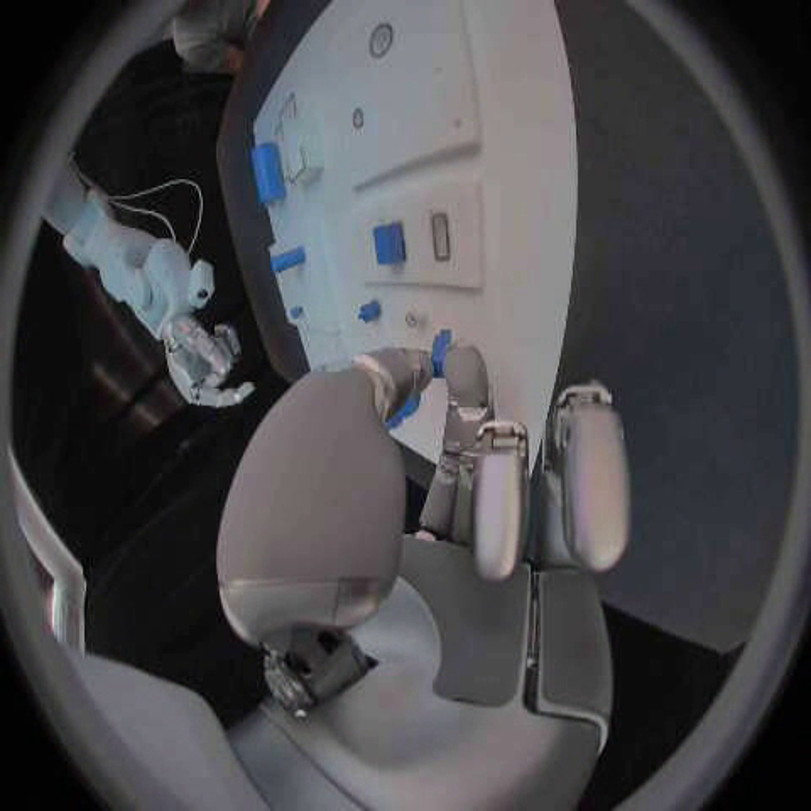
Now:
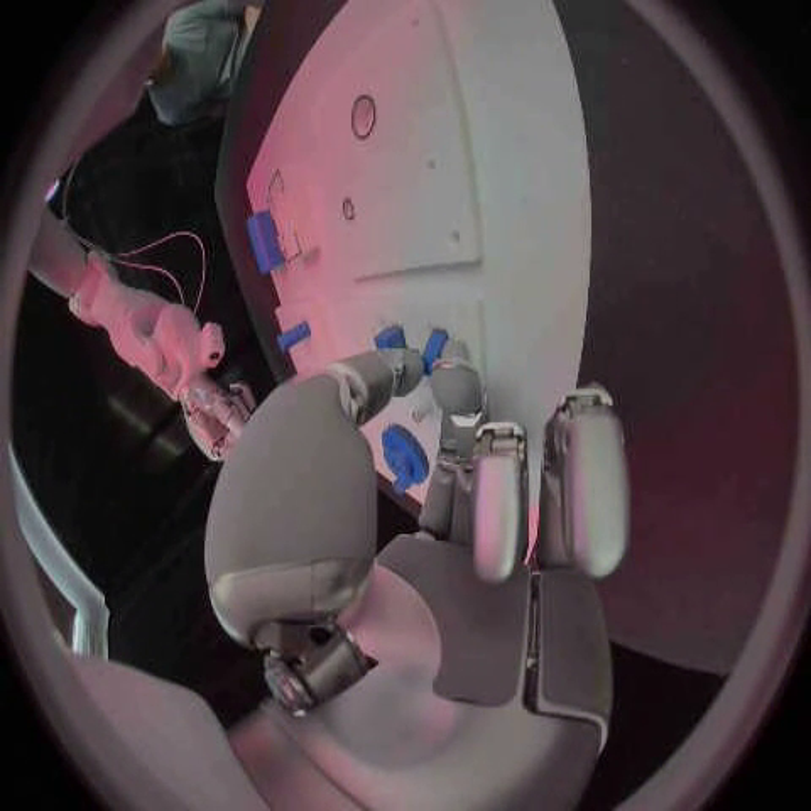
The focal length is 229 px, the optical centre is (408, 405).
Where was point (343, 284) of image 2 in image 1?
[343, 196]
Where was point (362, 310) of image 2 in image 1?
[360, 217]
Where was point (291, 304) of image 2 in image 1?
[286, 232]
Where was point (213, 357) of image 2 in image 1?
[201, 295]
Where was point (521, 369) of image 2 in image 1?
[518, 247]
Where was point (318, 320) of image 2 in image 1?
[313, 243]
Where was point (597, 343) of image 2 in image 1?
[590, 214]
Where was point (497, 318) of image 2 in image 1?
[494, 198]
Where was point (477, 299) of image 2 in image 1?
[475, 182]
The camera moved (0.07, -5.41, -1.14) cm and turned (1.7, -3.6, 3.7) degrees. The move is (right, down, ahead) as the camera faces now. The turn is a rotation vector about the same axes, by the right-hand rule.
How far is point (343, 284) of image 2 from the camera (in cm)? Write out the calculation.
Match in image 1: (343, 196)
Lens distortion: too large to triangulate
Depth ~ 18.2 cm
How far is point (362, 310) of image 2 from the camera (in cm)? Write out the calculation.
Match in image 1: (360, 217)
Lens distortion: too large to triangulate
Depth ~ 17.9 cm
